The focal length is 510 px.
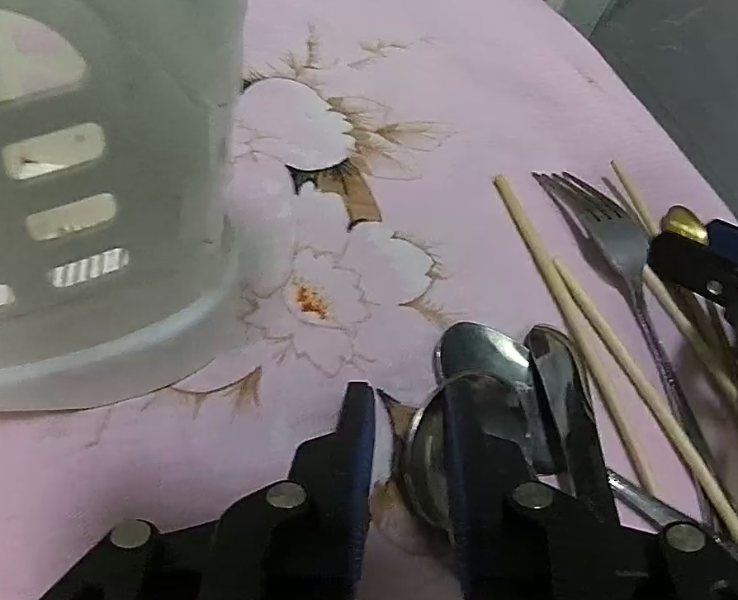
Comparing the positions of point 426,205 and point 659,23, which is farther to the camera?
point 659,23

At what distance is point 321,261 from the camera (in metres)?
0.155

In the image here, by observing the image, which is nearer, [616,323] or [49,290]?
[49,290]

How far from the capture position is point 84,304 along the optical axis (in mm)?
89

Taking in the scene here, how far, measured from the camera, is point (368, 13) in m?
0.250

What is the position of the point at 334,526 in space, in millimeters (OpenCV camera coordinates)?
(-6, 38, 78)

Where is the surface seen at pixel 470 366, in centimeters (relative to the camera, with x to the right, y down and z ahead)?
(2.9, 1.9, 14.2)

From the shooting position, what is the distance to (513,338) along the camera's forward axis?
0.161m

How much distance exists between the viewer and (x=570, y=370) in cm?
14.9

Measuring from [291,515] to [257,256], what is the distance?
8.9 cm

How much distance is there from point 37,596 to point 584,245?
21.5cm

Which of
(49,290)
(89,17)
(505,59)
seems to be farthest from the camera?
(505,59)

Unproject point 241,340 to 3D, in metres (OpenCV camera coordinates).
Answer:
(-0.034, 0.011, 0.133)

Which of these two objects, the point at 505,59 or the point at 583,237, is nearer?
the point at 583,237

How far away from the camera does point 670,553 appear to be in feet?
0.203

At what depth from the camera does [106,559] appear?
0.218 ft

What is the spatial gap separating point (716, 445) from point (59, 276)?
0.676 feet

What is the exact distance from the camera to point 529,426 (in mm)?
129

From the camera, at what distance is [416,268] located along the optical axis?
0.544 feet

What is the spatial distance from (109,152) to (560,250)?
16.4cm

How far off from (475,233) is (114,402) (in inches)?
5.23

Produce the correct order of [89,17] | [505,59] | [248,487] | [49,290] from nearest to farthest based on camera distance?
[89,17], [49,290], [248,487], [505,59]

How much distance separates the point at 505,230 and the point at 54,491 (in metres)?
0.171
